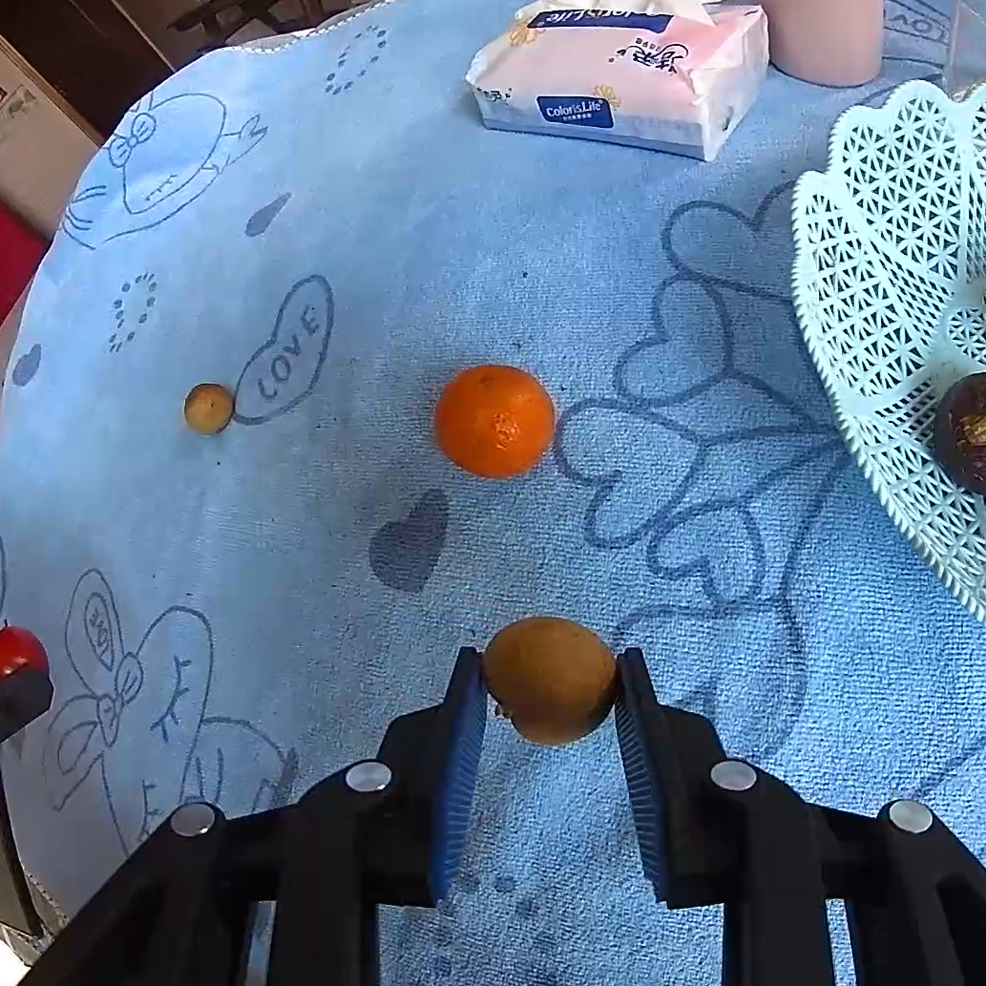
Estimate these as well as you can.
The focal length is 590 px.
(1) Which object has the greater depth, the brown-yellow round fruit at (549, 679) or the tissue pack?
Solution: the tissue pack
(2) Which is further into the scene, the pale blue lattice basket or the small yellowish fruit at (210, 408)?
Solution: the small yellowish fruit
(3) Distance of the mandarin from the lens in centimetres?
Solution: approximately 17.9 cm
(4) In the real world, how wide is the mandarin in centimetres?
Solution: approximately 3.9 cm
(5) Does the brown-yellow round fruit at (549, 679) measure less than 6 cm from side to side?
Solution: yes
